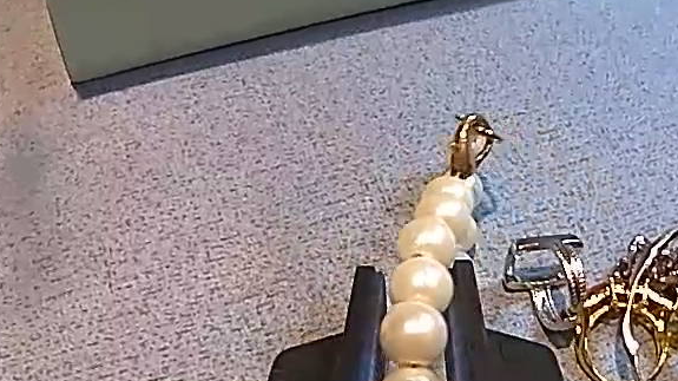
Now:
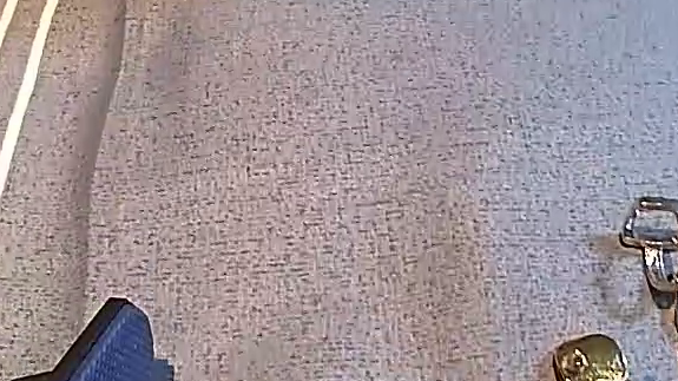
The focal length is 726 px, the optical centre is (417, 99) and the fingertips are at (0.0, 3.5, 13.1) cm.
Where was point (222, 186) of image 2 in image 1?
[87, 307]
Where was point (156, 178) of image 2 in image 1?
[22, 309]
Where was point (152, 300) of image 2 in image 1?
out of view
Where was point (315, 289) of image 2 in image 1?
out of view
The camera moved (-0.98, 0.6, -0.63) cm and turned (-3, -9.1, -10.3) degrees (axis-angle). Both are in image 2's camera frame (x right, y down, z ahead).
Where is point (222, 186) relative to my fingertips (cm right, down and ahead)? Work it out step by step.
Same point in image 1: (87, 307)
Lens distortion: too large to triangulate
Estimated depth ≈ 15.5 cm
Right of the camera = (x - centre x) × depth / focal length = (222 - 417) × 15.5 / 726 = -4.2 cm
Down from the camera = (y - centre y) × depth / focal length = (186 - 99) × 15.5 / 726 = 1.9 cm
Offset = (right, down, depth) - fingertips = (-4.2, 1.9, 15.5) - (0.0, 3.5, 13.1) = (-4.2, -1.6, 2.4) cm
Is that point where the fingertips would close? no
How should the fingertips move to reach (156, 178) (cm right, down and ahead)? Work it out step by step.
Same point in image 1: (22, 309)
Lens distortion: too large to triangulate
Estimated depth ≈ 15.5 cm
Right of the camera ≈ -5.9 cm
Down from the camera ≈ 1.8 cm
Offset = (right, down, depth) - fingertips = (-5.9, 1.8, 15.5) - (0.0, 3.5, 13.1) = (-5.9, -1.7, 2.4) cm
Is that point where the fingertips would close? no
